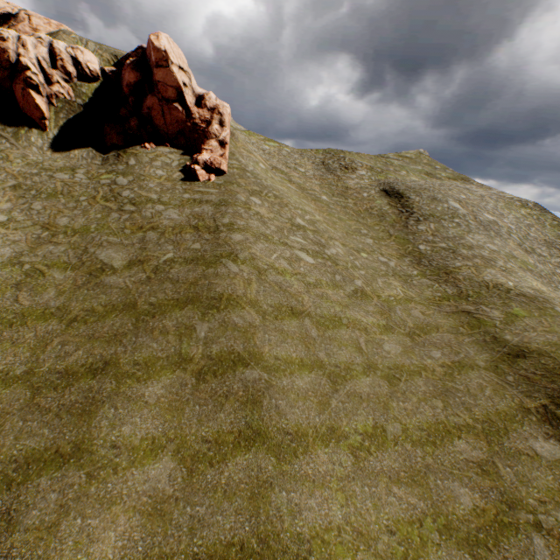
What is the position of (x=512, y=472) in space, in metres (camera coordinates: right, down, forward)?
(9.04, 7.48, 10.90)

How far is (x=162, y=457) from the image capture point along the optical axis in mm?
9578

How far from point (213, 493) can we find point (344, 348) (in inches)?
339

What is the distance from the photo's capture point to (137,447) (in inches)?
379

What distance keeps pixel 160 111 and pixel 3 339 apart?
2108cm

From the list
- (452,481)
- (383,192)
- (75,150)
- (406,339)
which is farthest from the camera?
(383,192)

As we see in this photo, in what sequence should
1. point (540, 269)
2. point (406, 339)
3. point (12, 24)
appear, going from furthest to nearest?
point (12, 24) > point (540, 269) > point (406, 339)

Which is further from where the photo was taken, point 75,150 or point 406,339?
point 75,150

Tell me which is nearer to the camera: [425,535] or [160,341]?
[425,535]

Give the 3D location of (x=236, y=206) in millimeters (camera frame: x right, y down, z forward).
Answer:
(-3193, -5386, 20641)

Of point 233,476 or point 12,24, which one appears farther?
point 12,24

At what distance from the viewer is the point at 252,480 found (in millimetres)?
9367

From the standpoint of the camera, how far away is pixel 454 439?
11859 mm

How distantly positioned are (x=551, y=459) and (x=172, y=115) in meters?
32.5

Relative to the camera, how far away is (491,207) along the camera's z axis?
3641 cm

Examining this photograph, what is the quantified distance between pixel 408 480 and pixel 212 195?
20.2m

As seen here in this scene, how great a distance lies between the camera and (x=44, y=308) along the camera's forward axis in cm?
1338

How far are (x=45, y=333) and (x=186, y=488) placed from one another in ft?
30.5

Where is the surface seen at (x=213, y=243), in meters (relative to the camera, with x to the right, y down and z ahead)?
(-4.08, -2.25, 17.31)

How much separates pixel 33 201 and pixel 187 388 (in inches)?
656

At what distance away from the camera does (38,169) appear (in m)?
20.0

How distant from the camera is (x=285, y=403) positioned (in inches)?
453

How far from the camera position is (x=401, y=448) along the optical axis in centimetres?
1129
